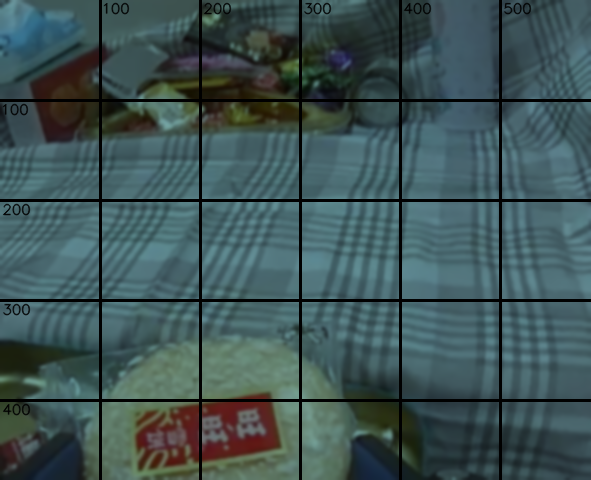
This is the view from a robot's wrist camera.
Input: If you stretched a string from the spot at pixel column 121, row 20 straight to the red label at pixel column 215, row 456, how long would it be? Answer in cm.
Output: 76.5
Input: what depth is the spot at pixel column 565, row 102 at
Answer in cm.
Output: 50.5
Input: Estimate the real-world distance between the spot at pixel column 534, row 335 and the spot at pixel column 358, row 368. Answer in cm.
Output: 10.9
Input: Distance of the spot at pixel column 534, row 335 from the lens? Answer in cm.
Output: 34.0
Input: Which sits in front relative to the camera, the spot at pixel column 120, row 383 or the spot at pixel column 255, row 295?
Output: spot at pixel column 120, row 383
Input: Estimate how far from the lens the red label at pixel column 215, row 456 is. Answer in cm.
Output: 12.7
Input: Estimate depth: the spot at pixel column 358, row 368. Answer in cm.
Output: 34.4
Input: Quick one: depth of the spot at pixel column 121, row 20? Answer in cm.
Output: 77.1
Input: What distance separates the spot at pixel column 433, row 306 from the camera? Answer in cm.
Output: 37.4
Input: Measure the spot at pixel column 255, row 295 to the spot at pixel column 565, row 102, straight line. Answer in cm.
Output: 33.8
